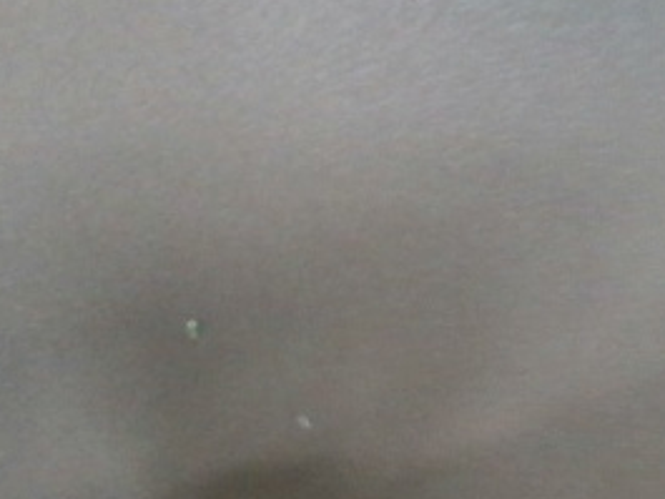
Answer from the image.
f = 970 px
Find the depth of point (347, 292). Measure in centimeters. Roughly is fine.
15 cm
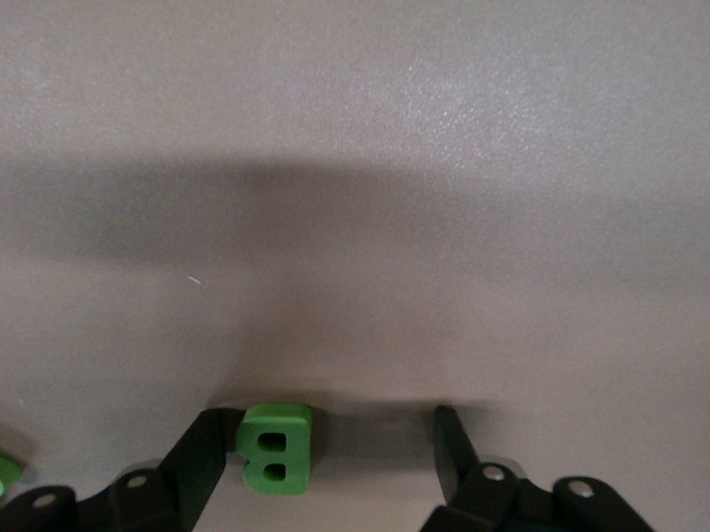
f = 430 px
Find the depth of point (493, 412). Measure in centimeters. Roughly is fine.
15 cm
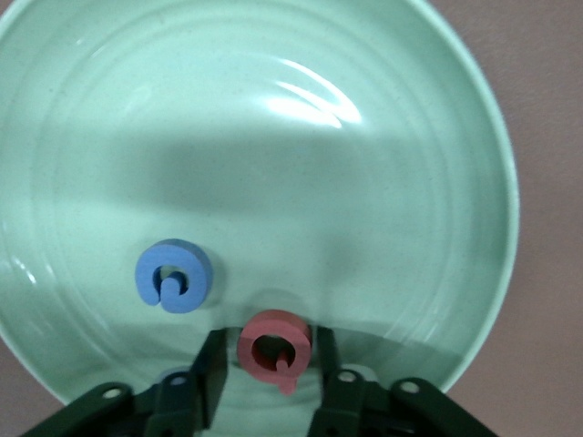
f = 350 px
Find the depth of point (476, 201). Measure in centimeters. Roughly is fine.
13 cm
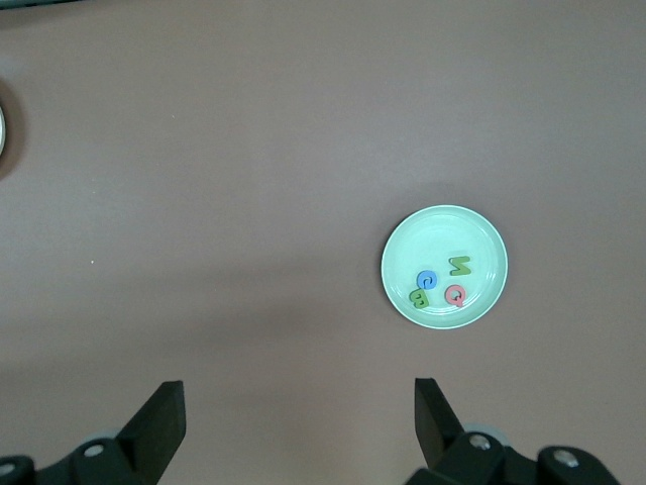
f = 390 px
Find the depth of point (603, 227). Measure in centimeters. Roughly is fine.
62 cm
